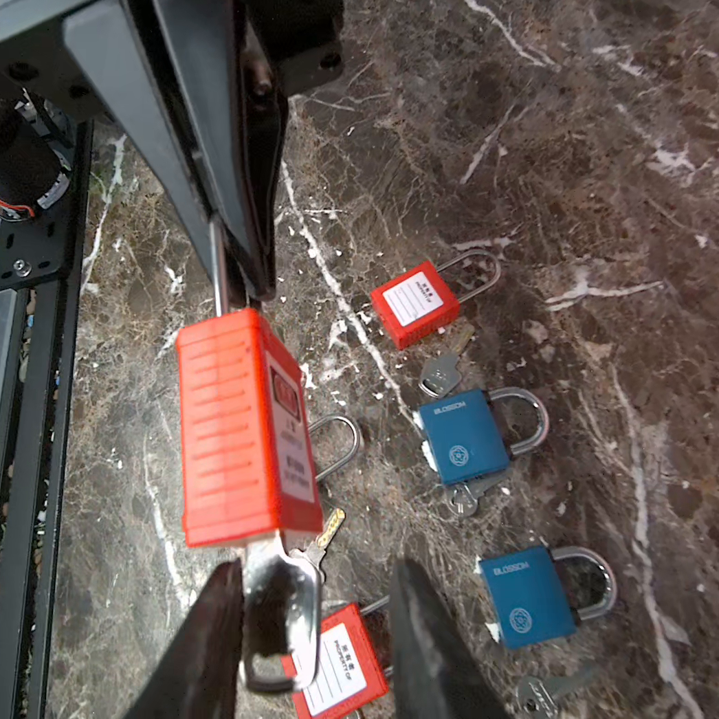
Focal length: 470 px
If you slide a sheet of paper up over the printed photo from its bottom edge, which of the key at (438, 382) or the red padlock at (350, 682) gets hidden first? The red padlock.
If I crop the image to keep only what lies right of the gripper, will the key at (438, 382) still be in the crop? Yes.
